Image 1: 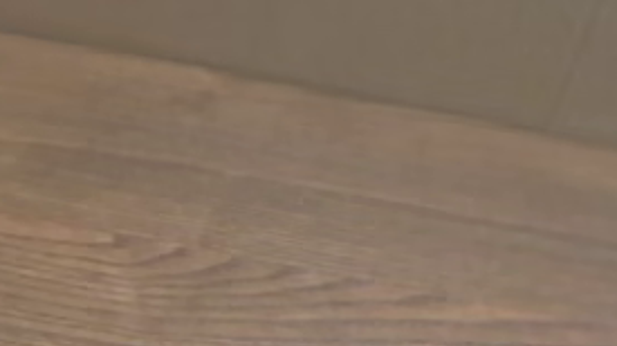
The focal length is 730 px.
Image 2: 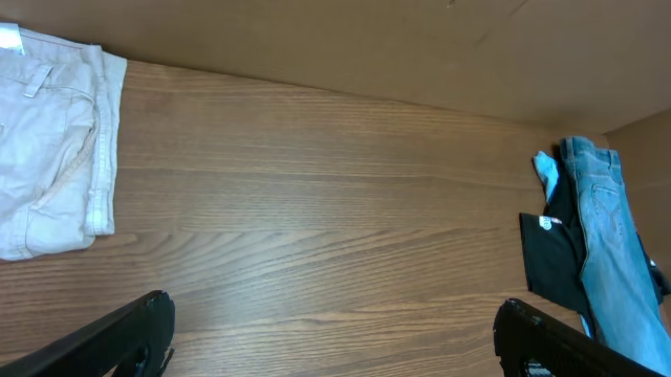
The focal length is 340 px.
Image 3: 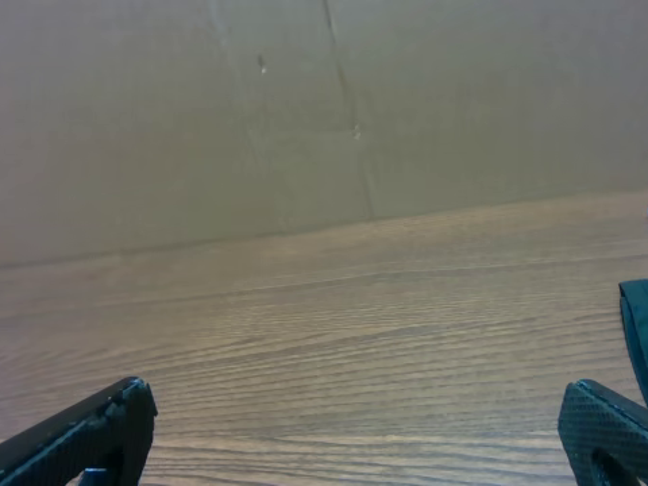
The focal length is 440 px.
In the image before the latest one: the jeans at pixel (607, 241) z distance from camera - 729 mm
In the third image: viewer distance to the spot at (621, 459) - 71 mm
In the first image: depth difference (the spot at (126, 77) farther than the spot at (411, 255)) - 133 mm
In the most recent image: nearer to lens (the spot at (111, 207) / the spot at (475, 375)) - the spot at (475, 375)
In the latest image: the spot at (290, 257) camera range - 597 mm
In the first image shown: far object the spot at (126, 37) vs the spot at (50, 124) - the spot at (126, 37)
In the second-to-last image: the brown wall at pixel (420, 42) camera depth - 508 mm
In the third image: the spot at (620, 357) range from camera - 307 mm
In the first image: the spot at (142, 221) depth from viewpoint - 415 mm
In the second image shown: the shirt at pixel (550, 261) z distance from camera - 704 mm
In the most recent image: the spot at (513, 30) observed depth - 488 mm
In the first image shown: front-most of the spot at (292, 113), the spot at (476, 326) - the spot at (476, 326)
